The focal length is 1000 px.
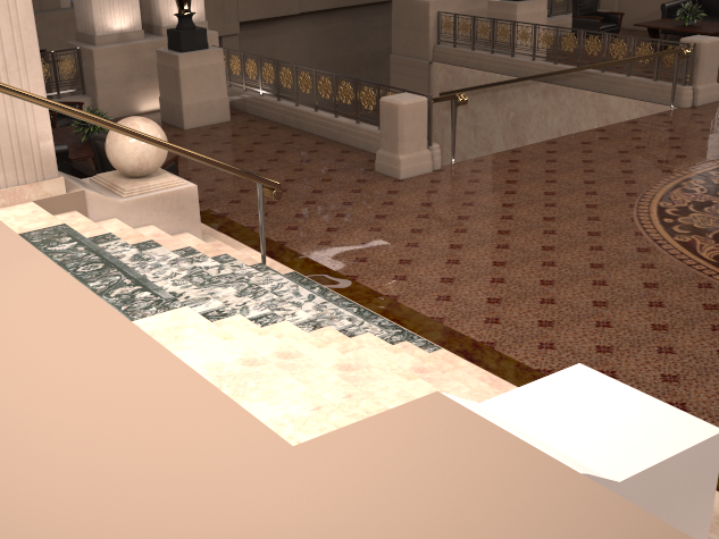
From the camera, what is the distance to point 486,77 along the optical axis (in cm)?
1615

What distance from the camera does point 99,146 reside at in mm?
9548

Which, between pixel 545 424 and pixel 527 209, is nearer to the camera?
pixel 545 424

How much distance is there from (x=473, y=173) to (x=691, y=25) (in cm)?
761

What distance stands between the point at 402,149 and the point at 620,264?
316 cm

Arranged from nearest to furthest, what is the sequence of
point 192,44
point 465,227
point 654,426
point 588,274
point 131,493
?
point 131,493 → point 654,426 → point 588,274 → point 465,227 → point 192,44

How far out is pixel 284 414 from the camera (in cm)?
426

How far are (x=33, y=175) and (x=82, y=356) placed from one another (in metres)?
2.83

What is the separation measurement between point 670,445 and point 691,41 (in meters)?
10.2

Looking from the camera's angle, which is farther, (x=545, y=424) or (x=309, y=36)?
(x=309, y=36)

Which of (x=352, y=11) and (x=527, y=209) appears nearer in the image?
(x=527, y=209)

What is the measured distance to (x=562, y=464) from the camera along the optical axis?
387cm

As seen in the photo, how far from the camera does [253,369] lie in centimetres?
466

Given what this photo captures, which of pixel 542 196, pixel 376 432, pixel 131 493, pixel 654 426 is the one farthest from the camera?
pixel 542 196

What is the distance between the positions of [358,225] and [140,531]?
20.3 feet

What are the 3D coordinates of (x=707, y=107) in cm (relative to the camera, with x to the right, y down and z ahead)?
(445, -207, 1342)

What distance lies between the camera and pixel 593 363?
6.76 meters

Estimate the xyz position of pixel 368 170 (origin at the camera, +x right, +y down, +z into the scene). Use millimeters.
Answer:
(92, -1081, 11181)

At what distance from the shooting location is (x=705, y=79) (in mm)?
13471

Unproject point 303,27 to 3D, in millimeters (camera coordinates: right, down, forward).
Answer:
(-1335, -5683, 24035)

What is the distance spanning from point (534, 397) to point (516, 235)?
4565 mm

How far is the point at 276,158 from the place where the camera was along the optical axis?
11780 mm

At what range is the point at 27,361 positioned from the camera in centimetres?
478
